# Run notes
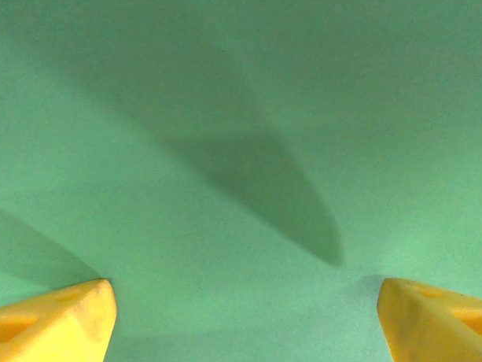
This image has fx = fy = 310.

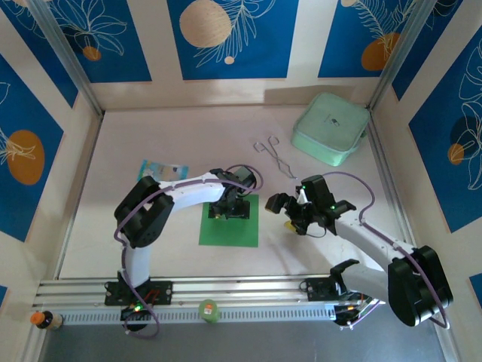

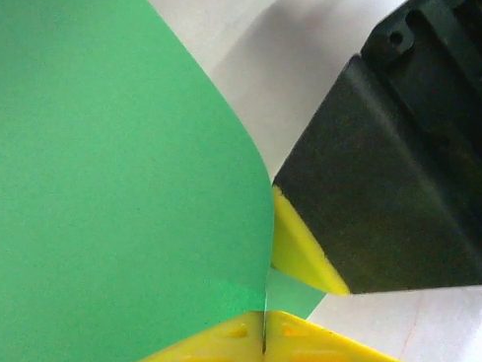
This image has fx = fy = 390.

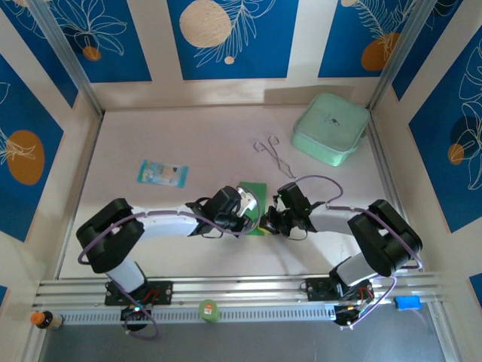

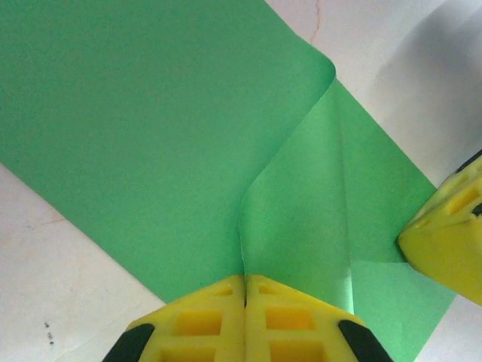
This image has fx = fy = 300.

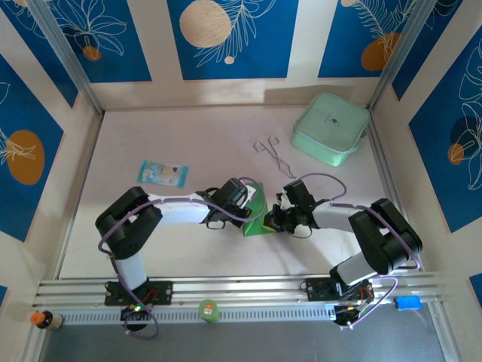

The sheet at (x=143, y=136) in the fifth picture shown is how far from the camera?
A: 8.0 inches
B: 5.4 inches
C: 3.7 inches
C
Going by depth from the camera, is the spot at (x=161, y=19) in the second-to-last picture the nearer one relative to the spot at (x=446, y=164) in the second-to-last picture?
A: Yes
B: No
A
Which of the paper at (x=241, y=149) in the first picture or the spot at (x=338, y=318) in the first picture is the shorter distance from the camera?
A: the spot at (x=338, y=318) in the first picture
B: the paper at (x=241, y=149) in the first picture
B
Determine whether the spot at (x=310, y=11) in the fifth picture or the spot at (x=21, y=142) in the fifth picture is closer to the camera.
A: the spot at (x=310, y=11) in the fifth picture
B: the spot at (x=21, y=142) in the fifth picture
B
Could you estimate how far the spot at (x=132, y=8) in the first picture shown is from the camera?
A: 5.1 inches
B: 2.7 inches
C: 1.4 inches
B
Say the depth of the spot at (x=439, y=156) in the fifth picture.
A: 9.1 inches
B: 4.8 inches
B
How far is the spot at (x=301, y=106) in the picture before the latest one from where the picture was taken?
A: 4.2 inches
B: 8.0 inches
A
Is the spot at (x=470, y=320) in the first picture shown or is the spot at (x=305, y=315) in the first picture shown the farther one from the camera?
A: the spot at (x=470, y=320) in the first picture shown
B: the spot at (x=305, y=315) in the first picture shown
B
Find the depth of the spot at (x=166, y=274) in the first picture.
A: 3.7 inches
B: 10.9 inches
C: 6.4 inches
A
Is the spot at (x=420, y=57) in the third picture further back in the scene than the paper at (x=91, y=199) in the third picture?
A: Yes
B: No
B
